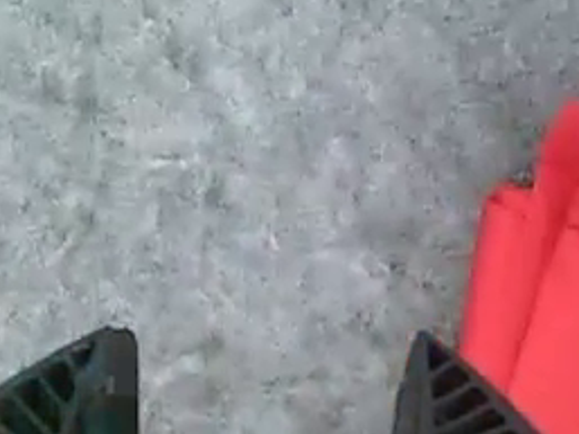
**What's the camera's distance to the spot at (339, 300)?
(a) 11.0 inches (b) 16.9 inches**
a

**The spot at (440, 145) and the spot at (48, 376): which of them is farther from the lens?
(a) the spot at (48, 376) (b) the spot at (440, 145)**
b

**I'd like the distance from the camera to the spot at (275, 412).
(a) 11.1 inches (b) 39.3 inches (c) 20.9 inches**
a

**how far away is the spot at (84, 369) from the camera in this shot
(a) 4.8 inches (b) 1.3 inches (c) 2.5 inches**
a

**Distance, the spot at (440, 145) to the spot at (48, 376)?
(a) 13.4 inches (b) 7.0 inches**
b

**Tell me the distance between the camera and the spot at (363, 32).
(a) 10.7 inches (b) 15.5 inches**
a

